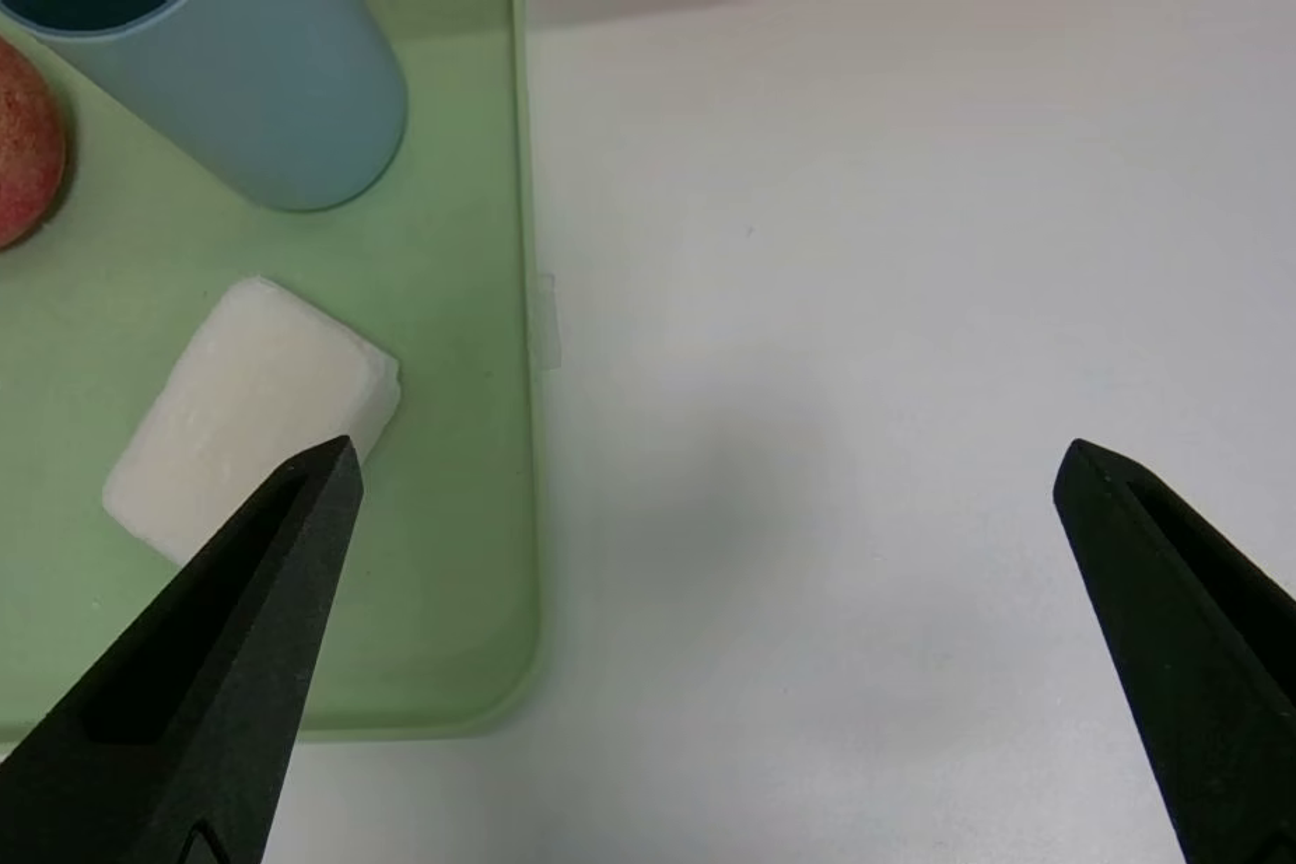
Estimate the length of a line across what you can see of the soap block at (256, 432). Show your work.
Physical size ≈ 8.4 cm
Edges: (173, 561), (331, 318)
Apparent size = √((331 - 173)² + (561 - 318)²) = 290 px
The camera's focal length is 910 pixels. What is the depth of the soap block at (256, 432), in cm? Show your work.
Distance from the camera = focal length × physical size / apparent size = 910 × 8.4 / 290 = 26.4 cm
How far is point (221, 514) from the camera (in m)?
0.263
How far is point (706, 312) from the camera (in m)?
0.281
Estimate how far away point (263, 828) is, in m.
0.087
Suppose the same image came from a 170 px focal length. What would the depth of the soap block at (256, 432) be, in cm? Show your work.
Distance from the camera = focal length × physical size / apparent size = 170 × 8.4 / 290 = 4.9 cm
